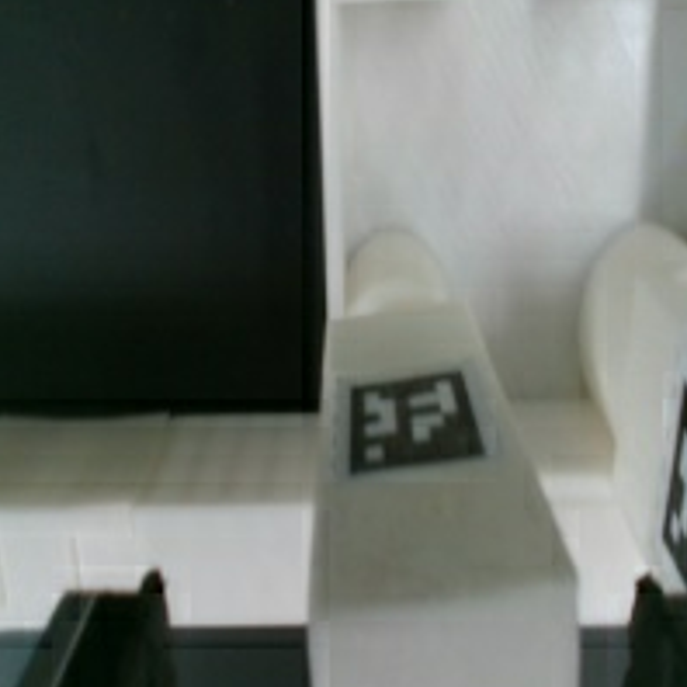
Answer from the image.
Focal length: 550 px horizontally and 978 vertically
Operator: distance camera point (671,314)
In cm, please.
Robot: Approximately 11 cm
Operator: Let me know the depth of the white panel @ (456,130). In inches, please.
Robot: Approximately 6 in
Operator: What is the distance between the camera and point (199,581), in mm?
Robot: Approximately 140 mm
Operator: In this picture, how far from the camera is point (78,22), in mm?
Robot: Approximately 141 mm
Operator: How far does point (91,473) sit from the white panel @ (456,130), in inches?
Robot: Approximately 4 in
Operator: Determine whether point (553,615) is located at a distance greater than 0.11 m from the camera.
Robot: No
